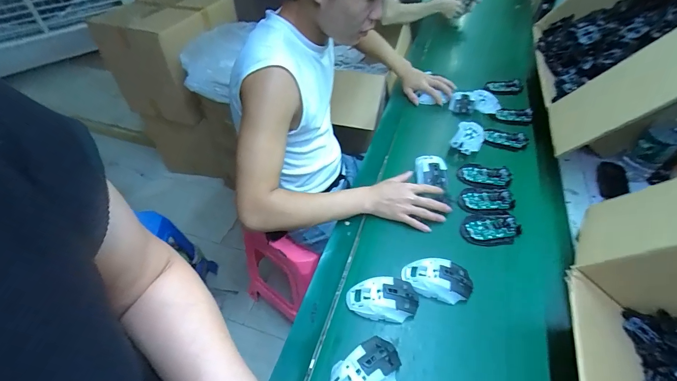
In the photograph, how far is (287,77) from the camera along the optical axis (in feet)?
1.92

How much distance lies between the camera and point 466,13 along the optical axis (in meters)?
1.37

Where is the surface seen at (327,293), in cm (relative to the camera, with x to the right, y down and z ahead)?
(-1.8, 17.9, 57.0)

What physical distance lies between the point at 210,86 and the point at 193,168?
0.70 metres

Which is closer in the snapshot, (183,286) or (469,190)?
(183,286)

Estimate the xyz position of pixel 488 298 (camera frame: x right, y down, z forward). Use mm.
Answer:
(258, 187, 565)

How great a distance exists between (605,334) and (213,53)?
4.407 feet

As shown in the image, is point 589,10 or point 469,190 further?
point 589,10

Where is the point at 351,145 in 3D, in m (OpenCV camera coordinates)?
(0.040, -0.145, 1.044)

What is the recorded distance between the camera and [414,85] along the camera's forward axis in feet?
3.16

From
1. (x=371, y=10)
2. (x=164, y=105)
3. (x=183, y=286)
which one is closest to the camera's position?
(x=183, y=286)

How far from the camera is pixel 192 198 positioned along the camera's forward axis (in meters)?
1.82

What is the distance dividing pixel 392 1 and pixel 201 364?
1.22m

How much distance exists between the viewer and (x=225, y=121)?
4.692 feet

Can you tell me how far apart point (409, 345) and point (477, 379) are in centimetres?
10.7

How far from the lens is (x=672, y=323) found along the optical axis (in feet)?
1.47

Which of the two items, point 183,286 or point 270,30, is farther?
point 270,30

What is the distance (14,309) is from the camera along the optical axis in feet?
0.50

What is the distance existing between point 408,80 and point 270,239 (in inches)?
24.70

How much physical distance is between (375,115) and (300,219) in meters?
0.62

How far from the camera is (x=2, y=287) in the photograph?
5.82 inches

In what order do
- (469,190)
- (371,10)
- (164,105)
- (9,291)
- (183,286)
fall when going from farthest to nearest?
1. (164,105)
2. (469,190)
3. (371,10)
4. (183,286)
5. (9,291)

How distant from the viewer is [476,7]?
1.37 metres
